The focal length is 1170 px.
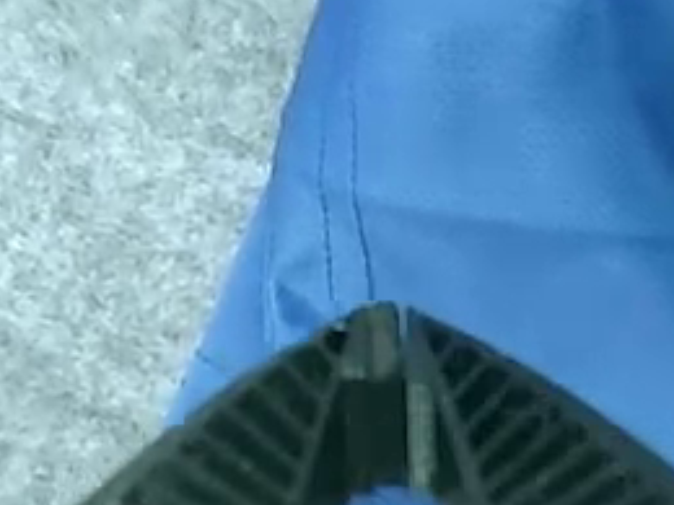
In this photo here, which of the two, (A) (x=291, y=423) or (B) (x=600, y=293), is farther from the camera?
(B) (x=600, y=293)

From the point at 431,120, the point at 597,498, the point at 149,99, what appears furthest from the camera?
the point at 149,99

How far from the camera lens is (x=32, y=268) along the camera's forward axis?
0.778 feet

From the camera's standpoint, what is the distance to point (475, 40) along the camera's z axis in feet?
0.585

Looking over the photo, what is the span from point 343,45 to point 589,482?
106mm

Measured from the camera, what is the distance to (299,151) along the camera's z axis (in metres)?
0.197

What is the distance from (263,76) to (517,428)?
0.404ft

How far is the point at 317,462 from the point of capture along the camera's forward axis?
109 mm

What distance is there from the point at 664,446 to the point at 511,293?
0.038 meters

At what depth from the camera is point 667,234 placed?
18.5 centimetres

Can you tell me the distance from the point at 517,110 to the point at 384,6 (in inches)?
1.05

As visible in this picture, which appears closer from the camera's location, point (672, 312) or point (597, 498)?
point (597, 498)

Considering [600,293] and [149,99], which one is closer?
[600,293]

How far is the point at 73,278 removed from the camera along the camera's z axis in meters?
0.236

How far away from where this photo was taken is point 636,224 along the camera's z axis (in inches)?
7.28

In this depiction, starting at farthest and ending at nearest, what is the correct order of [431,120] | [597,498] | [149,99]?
[149,99], [431,120], [597,498]

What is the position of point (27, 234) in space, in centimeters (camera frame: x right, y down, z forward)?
(-5.9, -0.4, 23.6)

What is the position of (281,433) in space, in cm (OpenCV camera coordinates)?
(-0.5, 1.6, 11.1)

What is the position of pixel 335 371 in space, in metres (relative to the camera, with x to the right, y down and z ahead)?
(0.000, 0.012, 0.120)

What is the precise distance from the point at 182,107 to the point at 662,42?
0.097 m

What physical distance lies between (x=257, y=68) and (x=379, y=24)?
0.131 feet

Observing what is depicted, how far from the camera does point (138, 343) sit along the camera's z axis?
9.30 inches

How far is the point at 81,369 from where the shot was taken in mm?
240
